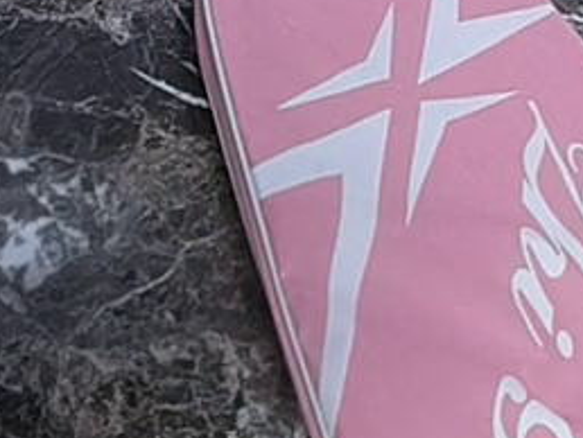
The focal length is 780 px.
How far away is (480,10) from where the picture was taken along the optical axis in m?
0.387

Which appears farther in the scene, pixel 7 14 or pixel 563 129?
pixel 563 129

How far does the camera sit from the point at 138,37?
324 millimetres

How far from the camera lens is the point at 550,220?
1.068 feet

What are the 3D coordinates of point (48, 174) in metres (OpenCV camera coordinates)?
(-0.089, -0.017, 0.276)

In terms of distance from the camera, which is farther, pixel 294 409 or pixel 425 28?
pixel 425 28

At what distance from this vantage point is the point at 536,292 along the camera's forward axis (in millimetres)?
303

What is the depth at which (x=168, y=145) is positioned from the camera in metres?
0.302

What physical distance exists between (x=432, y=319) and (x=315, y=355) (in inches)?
1.88

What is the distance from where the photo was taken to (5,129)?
278mm

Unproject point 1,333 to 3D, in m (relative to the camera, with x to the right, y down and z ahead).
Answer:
(-0.096, 0.037, 0.242)

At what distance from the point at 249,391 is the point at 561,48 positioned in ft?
0.829

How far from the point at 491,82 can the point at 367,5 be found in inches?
2.71

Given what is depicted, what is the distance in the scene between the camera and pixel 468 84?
35.4cm

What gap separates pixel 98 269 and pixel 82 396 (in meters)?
0.047

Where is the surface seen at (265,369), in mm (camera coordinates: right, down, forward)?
(-9, 53, 271)

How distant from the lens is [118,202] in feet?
0.923

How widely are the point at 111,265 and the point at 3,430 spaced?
71 millimetres

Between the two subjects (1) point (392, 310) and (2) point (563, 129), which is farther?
(2) point (563, 129)

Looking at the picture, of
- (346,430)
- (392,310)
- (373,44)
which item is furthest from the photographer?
(373,44)

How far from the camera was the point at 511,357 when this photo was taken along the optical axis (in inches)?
11.10

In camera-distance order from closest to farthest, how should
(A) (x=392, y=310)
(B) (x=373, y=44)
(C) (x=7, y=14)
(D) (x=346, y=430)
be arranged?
(D) (x=346, y=430), (A) (x=392, y=310), (C) (x=7, y=14), (B) (x=373, y=44)

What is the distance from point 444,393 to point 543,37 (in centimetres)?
21.7
